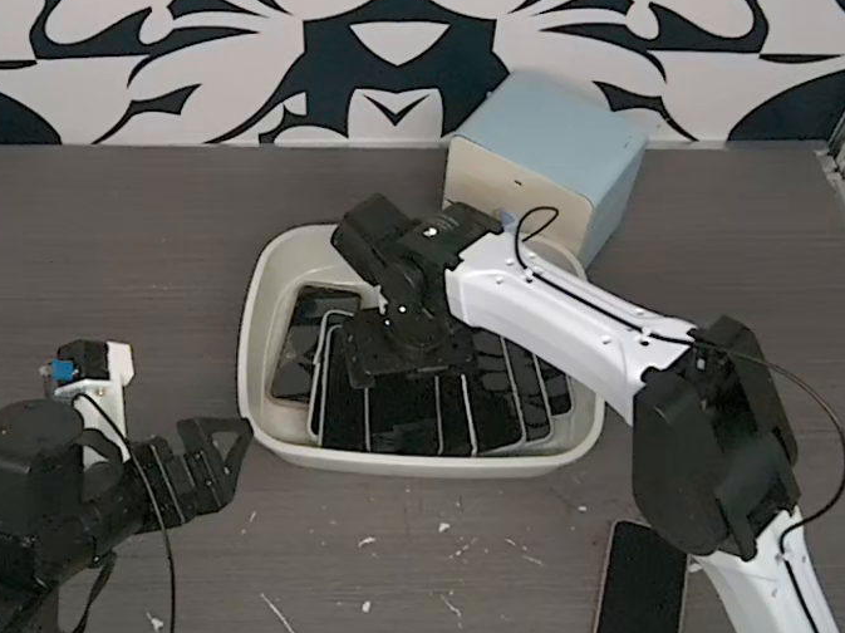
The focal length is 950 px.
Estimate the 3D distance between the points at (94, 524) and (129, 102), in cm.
69.6
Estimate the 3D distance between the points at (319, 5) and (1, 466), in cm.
70.8
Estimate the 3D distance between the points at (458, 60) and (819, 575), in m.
0.71
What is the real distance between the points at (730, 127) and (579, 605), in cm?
68.3
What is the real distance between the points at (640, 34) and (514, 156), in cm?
27.2
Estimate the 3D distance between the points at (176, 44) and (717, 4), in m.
0.64
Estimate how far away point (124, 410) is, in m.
0.69
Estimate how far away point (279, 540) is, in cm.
90.4
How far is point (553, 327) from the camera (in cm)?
63.7
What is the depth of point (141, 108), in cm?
122.4
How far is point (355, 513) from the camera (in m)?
0.92
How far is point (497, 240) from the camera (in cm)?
70.6
